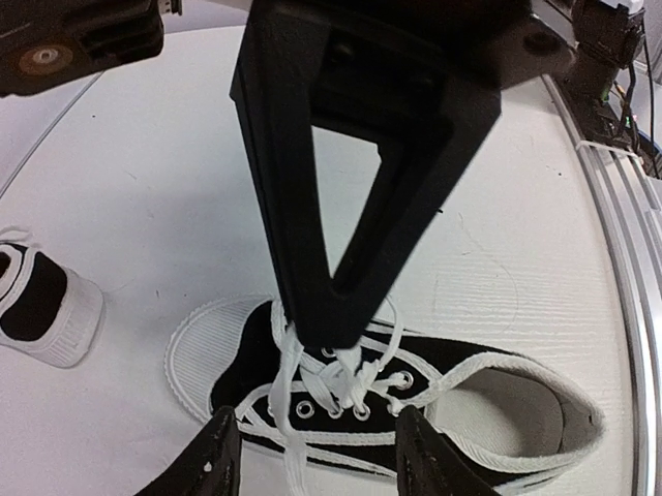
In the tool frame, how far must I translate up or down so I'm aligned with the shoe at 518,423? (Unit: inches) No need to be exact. It's 3 in down.
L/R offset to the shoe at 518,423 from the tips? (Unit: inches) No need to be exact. Something like 4 in to the right.
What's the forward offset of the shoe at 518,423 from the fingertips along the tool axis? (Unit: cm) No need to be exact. Approximately 3 cm.
